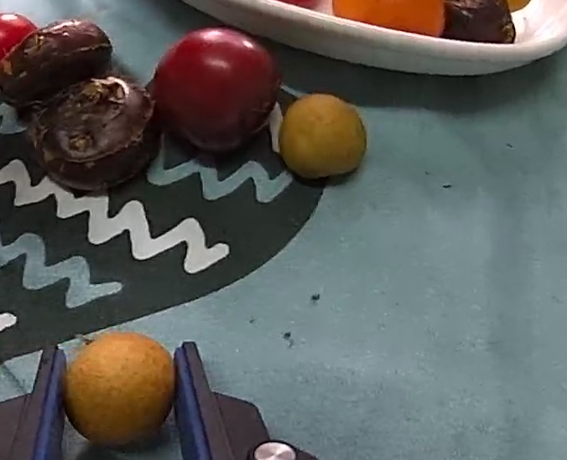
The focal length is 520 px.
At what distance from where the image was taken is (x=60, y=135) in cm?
14.6

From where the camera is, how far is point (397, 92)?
198mm

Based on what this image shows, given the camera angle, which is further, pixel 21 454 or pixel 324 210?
pixel 324 210

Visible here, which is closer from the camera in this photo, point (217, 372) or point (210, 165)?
point (217, 372)

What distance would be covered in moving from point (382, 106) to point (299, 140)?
5.4 centimetres

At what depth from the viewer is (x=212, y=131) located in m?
0.152

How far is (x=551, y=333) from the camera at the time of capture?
0.486 ft

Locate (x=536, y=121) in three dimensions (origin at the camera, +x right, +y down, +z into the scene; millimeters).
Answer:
(114, -45, 204)

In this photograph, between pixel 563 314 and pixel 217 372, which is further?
pixel 563 314

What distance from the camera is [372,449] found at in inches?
4.85

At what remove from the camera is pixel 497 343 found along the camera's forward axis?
144 millimetres

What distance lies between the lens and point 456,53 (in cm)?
16.7

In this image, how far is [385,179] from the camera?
17.2 centimetres

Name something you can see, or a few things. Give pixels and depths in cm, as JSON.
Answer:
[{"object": "yellow fruit", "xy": [120, 389], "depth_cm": 9.9}]

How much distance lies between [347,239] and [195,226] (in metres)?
0.047

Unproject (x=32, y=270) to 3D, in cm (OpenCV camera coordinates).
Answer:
(-7.2, 1.2, 13.7)

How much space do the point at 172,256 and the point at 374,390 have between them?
0.069m

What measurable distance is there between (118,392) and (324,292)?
68 millimetres
